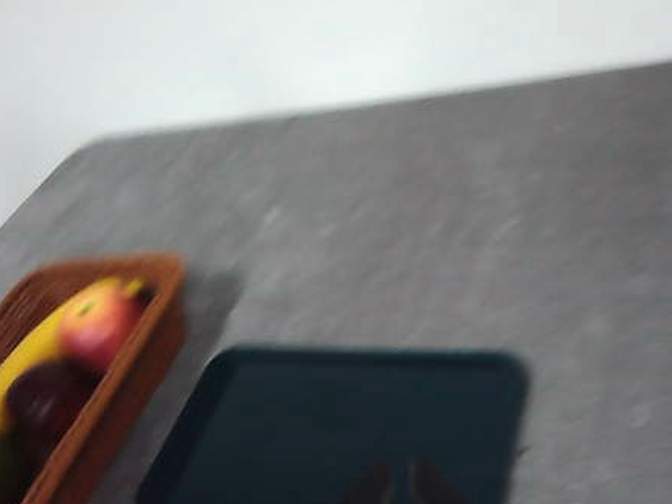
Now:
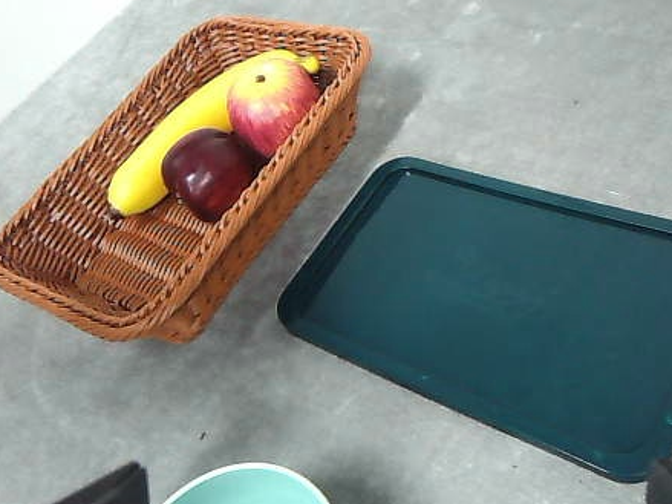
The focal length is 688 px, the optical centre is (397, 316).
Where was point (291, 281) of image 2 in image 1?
[144, 479]
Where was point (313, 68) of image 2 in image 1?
[135, 292]
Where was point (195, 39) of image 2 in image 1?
[23, 288]
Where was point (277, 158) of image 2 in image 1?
[107, 377]
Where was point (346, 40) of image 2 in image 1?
[163, 262]
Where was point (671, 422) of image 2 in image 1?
out of view
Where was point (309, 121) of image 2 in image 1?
[138, 335]
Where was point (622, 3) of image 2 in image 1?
[389, 192]
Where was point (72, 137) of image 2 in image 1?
out of view
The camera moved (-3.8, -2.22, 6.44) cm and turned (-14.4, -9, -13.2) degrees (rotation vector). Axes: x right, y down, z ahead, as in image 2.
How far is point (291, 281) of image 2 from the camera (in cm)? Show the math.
Match in image 1: (144, 479)
Lens distortion: small
Without the rotation = (144, 479) rotated by (14.4, 9, 13.2) degrees = (255, 255)
Shift in x = 255 - 291 = -36 px
Pixels from centre = 255 - 397 = -142 px
Depth = (focal length * move right - pixels from centre * move ahead) / shift = (688 * (-3.8) - (-142) * 6.44) / (-36) = (-2614.4 - (-914.48)) / (-36) = -1699.92 / (-36) = 47.2 cm
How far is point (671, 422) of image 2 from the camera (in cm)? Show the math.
Match in image 1: out of view, so can't triangulate
Depth by eye ≈ 35.0 cm
